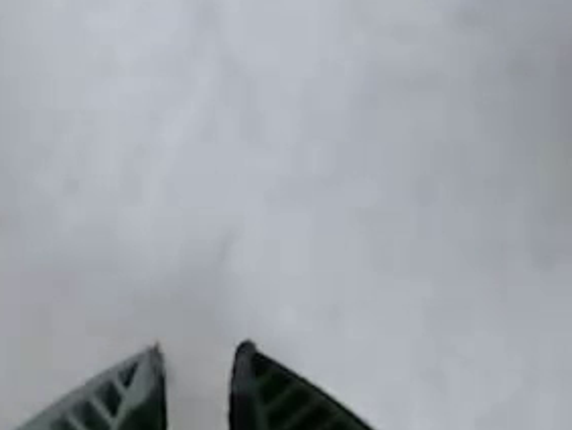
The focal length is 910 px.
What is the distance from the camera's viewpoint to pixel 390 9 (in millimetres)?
168

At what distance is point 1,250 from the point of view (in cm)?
17.0

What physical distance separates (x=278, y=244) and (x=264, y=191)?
1.0 cm

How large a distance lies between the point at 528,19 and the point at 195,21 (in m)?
0.060

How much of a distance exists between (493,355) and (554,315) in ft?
0.038

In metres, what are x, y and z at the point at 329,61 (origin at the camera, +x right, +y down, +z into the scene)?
(0.008, -0.028, 0.168)

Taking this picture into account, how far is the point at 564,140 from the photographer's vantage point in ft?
0.517

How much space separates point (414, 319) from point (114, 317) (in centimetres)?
5.3

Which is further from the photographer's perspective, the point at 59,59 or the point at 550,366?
the point at 59,59

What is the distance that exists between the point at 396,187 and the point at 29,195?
6.9 cm

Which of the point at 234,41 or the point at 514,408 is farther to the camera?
the point at 234,41

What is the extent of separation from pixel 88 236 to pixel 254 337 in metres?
0.037

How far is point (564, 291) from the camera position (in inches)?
6.01

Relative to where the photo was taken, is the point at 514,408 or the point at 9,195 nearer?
the point at 514,408

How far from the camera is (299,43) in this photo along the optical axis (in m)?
0.169

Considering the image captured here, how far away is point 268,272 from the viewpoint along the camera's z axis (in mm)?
161

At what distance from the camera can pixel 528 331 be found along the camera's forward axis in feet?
0.500

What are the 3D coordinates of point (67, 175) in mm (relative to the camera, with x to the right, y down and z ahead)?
(-41, -8, 171)

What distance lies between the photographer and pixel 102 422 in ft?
0.382

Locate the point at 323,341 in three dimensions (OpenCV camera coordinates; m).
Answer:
(0.006, 0.022, 0.157)

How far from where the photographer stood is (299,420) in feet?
0.377
